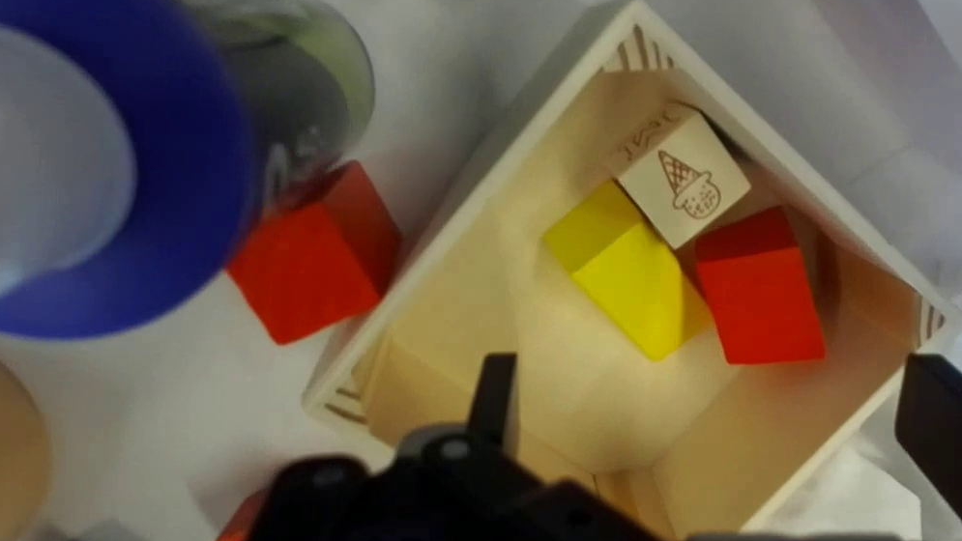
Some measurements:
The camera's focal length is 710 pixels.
Q1. Where would you grab the red block at (749, 259), its left or right side, to pull it out toward the nearest side edge of the image?
Options: right | left
A1. right

Q2. Which vertical line of a 3x3 composition grid lies farther from the open-top wooden box at (694, 435): right or left?
Options: right | left
A2. left

